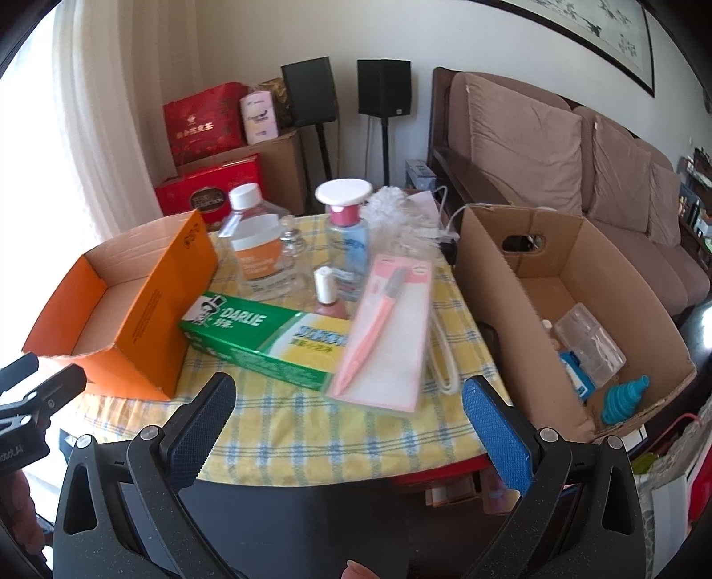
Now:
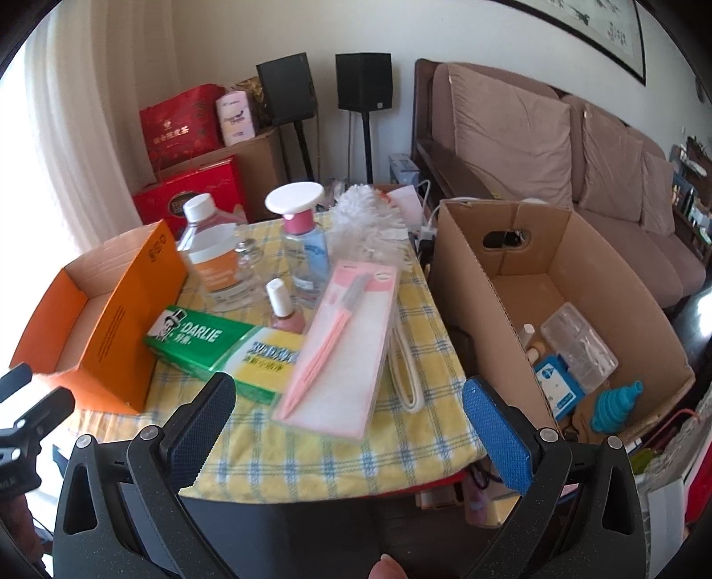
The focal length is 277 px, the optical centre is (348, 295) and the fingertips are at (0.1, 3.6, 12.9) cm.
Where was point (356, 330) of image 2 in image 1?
[398, 317]
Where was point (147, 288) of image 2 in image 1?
[181, 274]
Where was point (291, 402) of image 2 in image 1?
[344, 380]
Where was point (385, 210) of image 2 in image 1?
[415, 211]
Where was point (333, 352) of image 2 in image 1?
[380, 336]
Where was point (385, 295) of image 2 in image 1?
[423, 286]
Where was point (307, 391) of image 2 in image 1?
[358, 370]
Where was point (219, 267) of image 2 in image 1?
[262, 255]
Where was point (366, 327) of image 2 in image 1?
[407, 314]
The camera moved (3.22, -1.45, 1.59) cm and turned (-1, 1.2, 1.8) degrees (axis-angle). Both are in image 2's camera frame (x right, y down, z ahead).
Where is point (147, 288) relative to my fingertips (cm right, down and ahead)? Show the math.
Match in image 1: (181, 274)
Lens distortion: too large to triangulate
Depth ≈ 25.1 cm
Right of the camera ≈ -22.7 cm
Down from the camera ≈ -0.8 cm
From the fingertips = (right, down, depth) - fingertips = (-22.7, -0.8, 25.1) - (0.1, 3.6, 12.9) = (-22.8, -4.4, 12.2) cm
Between the fingers? no
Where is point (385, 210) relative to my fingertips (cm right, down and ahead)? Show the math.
Match in image 1: (415, 211)
Lens distortion: too large to triangulate
Depth ≈ 32.6 cm
Right of the camera ≈ 4.6 cm
Down from the camera ≈ -10.4 cm
From the fingertips = (right, down, depth) - fingertips = (4.6, -10.4, 32.6) - (0.1, 3.6, 12.9) = (4.5, -14.0, 19.7) cm
Between the fingers? no
